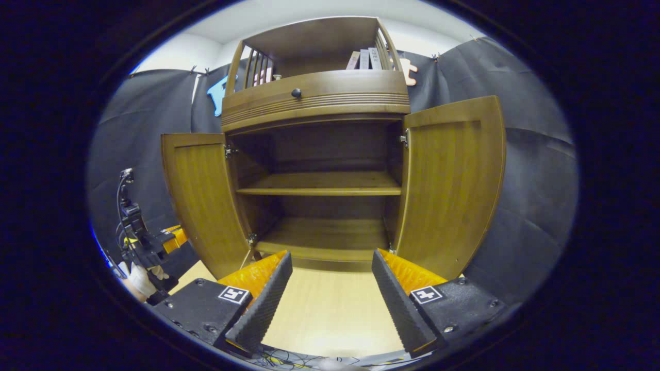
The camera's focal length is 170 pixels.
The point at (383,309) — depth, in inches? 14.2 inches.
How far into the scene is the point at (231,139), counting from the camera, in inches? 17.2 inches.
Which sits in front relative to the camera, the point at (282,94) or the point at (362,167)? The point at (282,94).
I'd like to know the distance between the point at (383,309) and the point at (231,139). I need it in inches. 30.8 inches.
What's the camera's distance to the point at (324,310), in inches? 15.0 inches.
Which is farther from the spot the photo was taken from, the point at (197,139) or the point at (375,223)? The point at (375,223).
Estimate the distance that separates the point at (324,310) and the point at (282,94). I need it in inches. 28.7 inches.
